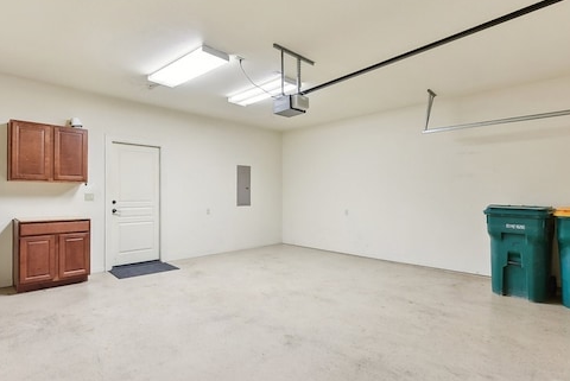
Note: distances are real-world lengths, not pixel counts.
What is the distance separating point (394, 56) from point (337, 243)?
410 cm

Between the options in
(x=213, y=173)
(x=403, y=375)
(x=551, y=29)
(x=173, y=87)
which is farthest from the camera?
(x=213, y=173)

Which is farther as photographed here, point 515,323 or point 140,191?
point 140,191

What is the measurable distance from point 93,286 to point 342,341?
3423 millimetres

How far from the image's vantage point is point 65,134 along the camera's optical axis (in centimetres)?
431

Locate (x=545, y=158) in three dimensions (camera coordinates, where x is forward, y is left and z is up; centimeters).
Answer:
(417, -345, 42)

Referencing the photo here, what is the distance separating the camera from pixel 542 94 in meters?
4.22

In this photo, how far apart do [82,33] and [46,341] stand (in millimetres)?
2835

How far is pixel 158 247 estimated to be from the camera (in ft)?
18.6

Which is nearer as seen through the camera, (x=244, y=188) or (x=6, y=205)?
(x=6, y=205)

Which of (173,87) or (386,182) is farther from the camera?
(386,182)

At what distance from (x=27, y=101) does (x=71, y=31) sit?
1.98m

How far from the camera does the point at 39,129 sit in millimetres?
4092

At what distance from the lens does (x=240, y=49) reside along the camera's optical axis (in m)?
3.33

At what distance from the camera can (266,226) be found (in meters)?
7.55

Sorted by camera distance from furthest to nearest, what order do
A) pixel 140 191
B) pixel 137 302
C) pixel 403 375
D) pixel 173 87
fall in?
pixel 140 191, pixel 173 87, pixel 137 302, pixel 403 375

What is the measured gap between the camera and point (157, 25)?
291 cm

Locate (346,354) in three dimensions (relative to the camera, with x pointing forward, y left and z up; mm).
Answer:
(2422, -480, -1291)

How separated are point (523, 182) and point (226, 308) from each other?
4.28m

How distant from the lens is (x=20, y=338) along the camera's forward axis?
262 centimetres

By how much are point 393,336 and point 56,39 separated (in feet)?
14.3

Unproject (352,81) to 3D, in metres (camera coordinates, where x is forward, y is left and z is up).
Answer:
(4.28, -0.91, 1.48)

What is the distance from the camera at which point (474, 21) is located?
9.25 ft
